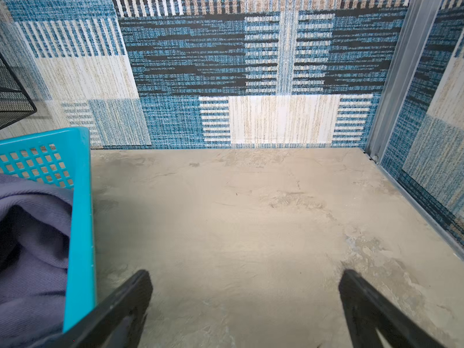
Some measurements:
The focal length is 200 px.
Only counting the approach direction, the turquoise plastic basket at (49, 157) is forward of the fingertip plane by 8.9 in.
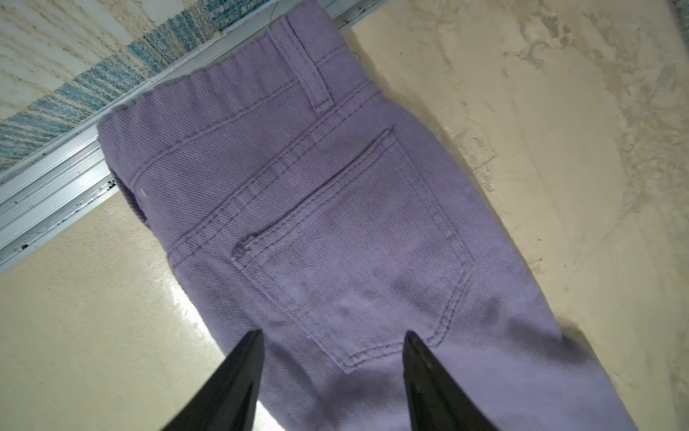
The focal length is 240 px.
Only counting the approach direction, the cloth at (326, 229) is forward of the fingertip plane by 2.8 in.
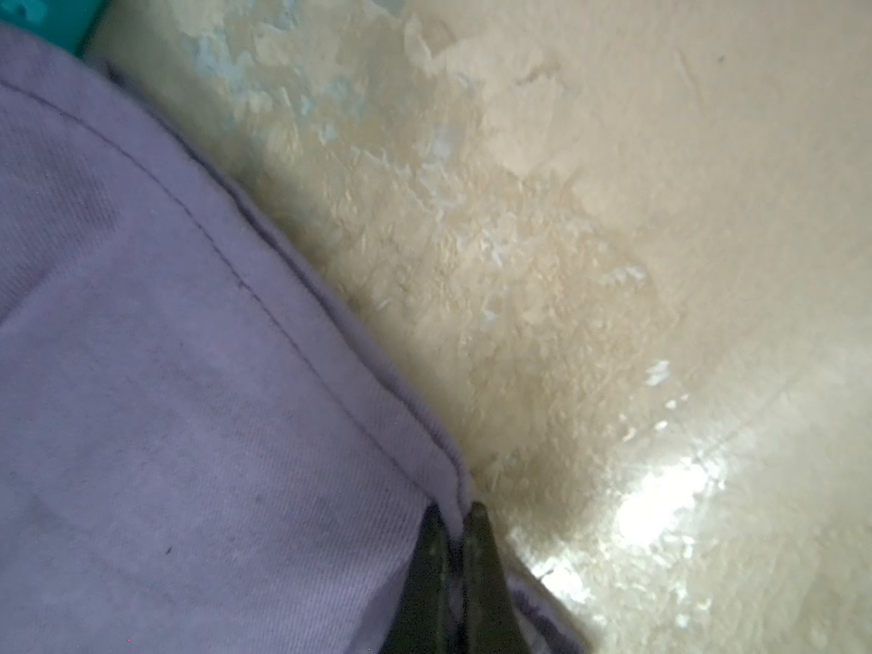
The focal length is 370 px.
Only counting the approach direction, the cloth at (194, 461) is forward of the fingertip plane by 0.5 in.
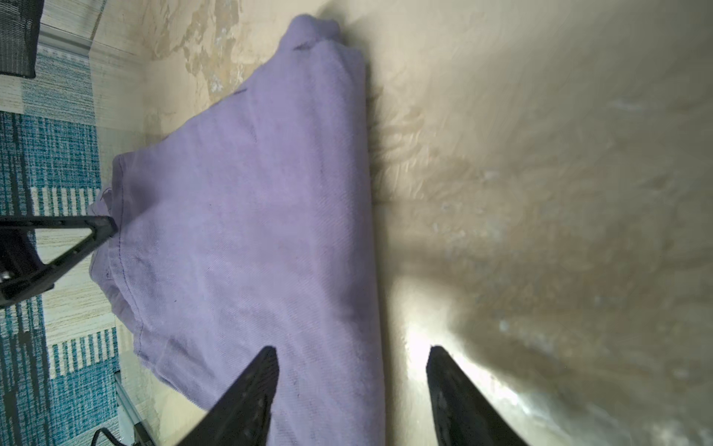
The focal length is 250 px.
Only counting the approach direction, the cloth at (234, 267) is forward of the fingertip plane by 3.0 in.
